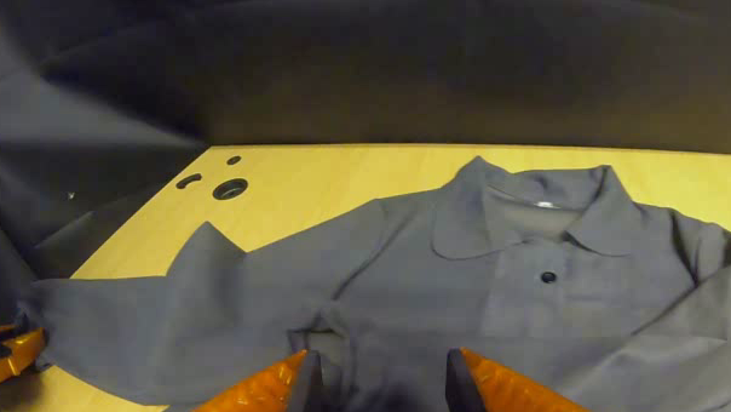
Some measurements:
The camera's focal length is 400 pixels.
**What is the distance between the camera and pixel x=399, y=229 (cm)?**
40.7 cm

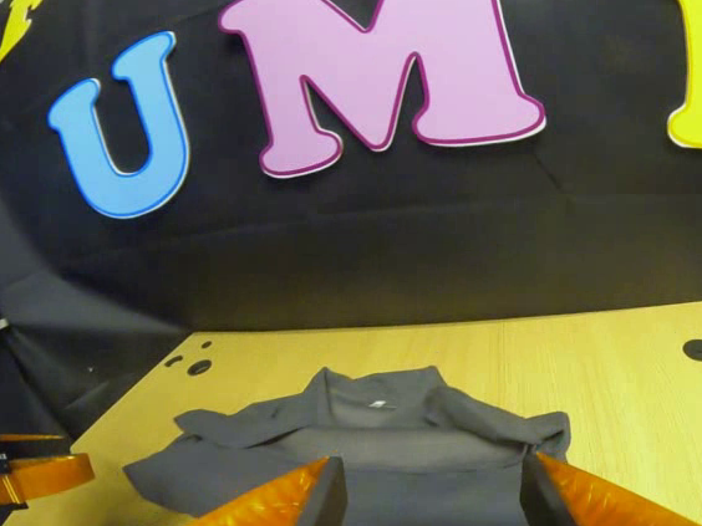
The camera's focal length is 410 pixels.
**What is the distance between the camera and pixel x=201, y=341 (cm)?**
81.6 cm

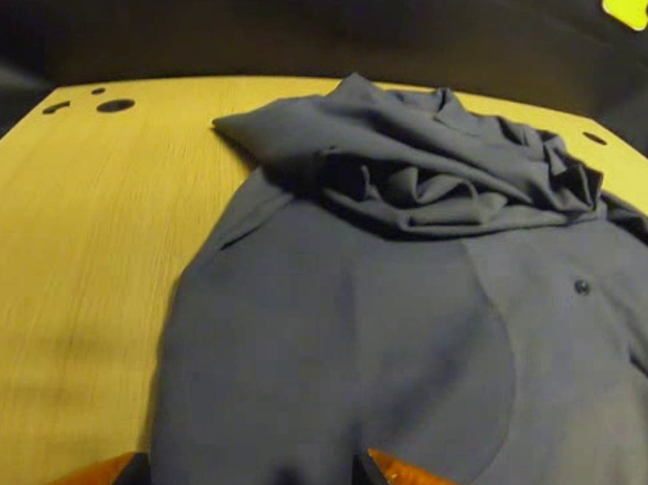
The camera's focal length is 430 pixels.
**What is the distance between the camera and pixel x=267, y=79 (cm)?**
64.3 cm

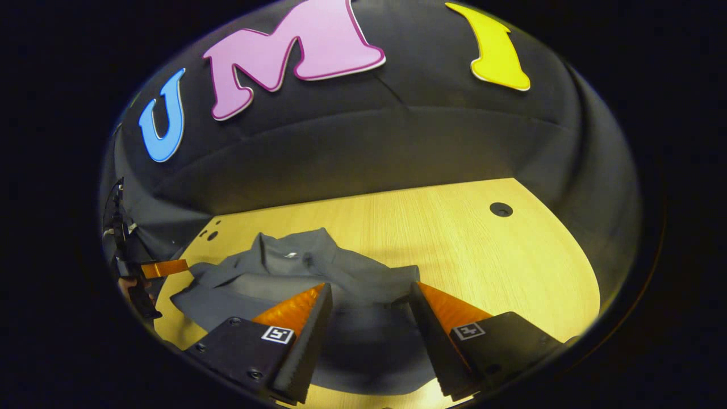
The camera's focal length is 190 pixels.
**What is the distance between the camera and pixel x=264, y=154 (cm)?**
34.4 cm

